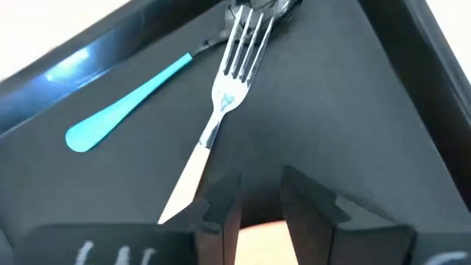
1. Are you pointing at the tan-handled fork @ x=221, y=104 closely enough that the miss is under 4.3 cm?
yes
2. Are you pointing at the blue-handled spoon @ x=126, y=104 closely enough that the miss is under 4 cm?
no
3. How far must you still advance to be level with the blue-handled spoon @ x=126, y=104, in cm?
7.1 cm
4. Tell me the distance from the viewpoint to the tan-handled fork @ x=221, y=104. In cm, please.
16.6 cm
